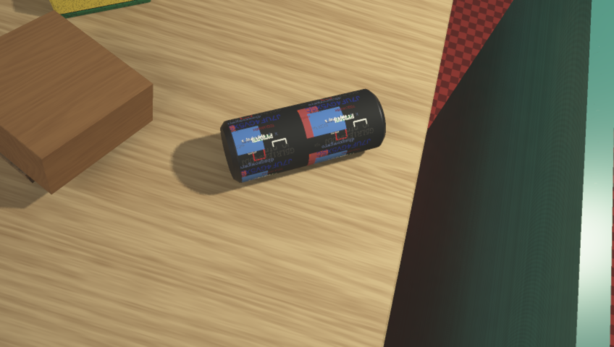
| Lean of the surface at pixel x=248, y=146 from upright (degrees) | 67 |
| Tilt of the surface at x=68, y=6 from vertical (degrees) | 0 |
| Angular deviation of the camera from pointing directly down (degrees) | 25 |
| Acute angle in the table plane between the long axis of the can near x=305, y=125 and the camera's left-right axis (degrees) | 19 |
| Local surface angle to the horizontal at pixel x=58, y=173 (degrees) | 90 |
